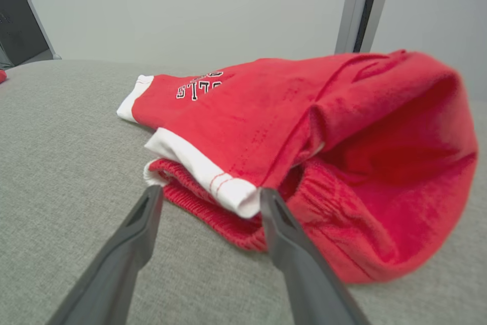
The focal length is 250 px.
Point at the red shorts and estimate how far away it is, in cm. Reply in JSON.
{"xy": [296, 117], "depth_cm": 10.4}
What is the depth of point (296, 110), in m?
0.107
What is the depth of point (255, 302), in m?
0.107
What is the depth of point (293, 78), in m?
0.119
